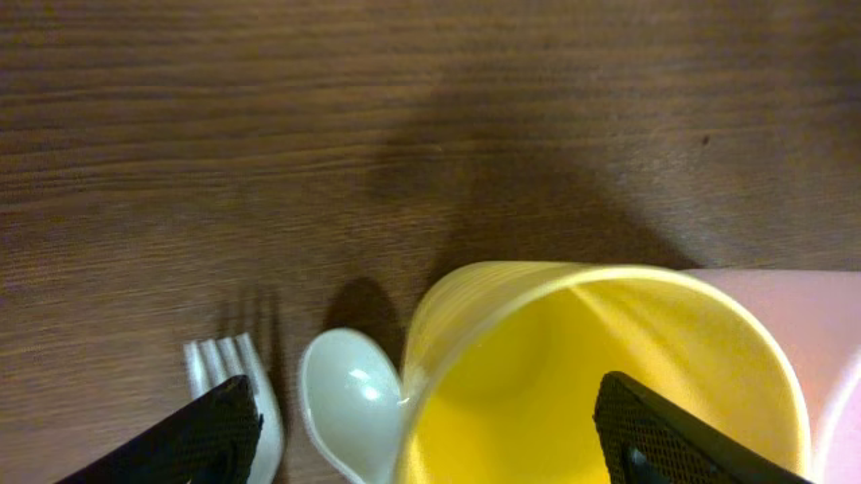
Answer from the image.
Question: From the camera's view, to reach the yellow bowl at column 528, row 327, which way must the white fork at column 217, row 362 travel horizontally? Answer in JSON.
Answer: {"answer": "right"}

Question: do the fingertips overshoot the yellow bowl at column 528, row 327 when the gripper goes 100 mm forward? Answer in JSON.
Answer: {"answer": true}

